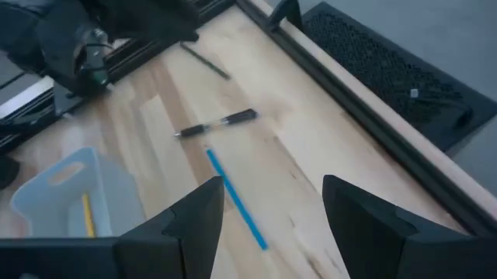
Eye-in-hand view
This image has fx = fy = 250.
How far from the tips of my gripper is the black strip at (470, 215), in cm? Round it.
Something like 25cm.

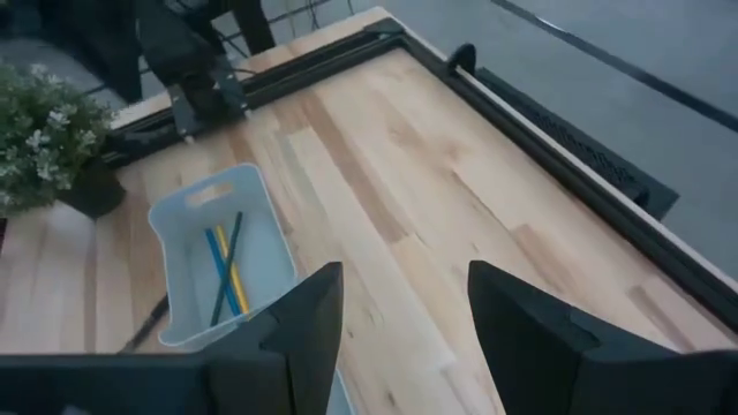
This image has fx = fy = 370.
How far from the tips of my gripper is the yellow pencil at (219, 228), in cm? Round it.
Something like 44cm.

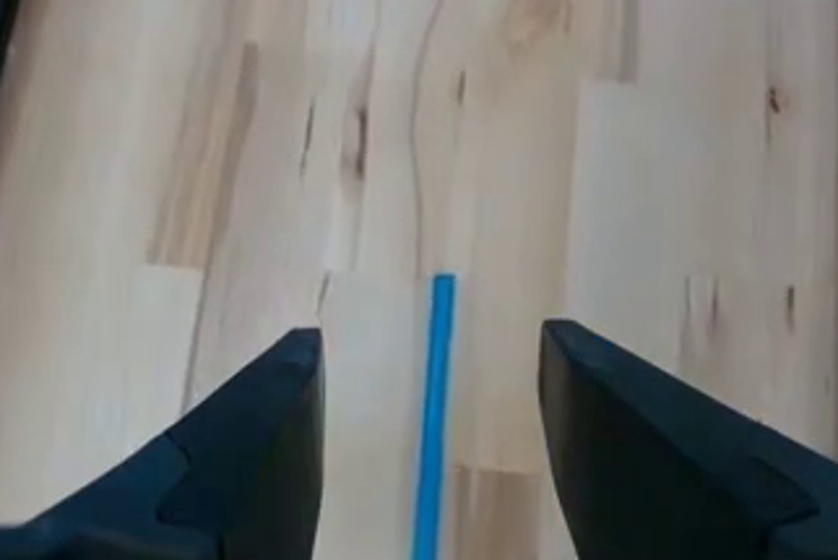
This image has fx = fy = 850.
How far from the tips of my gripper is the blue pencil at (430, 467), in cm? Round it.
Something like 20cm.

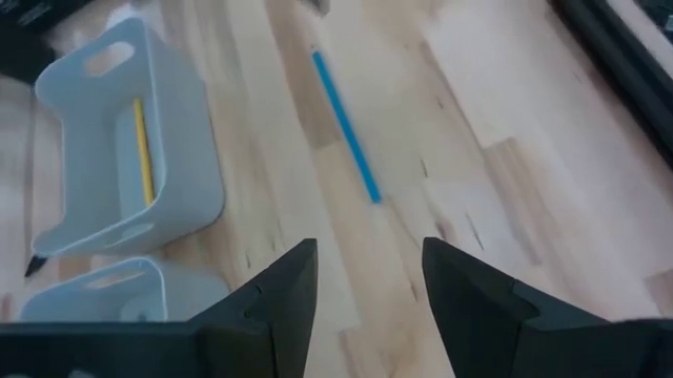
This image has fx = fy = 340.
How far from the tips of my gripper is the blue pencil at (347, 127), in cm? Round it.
Something like 20cm.

